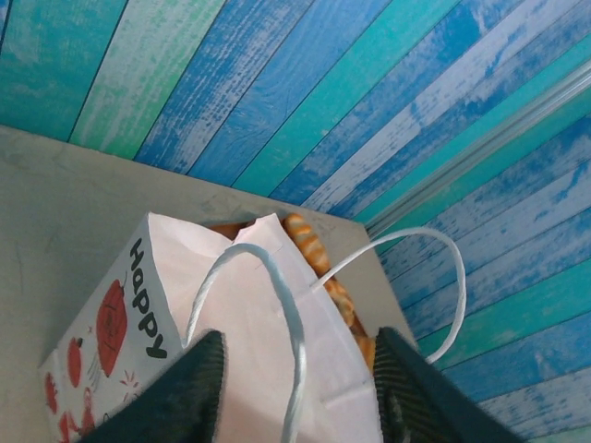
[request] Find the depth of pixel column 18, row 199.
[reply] 16.4in.
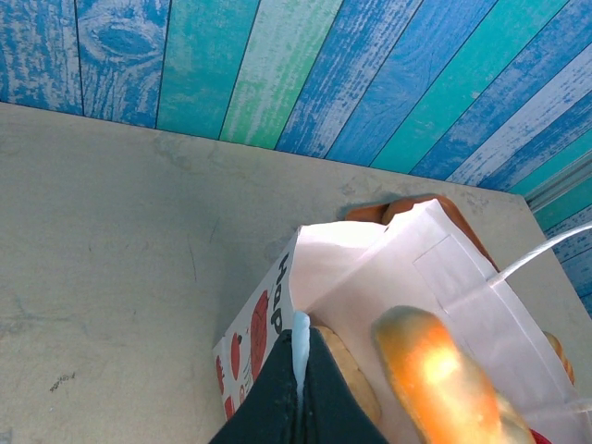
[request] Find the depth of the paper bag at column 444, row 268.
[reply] 9.6in.
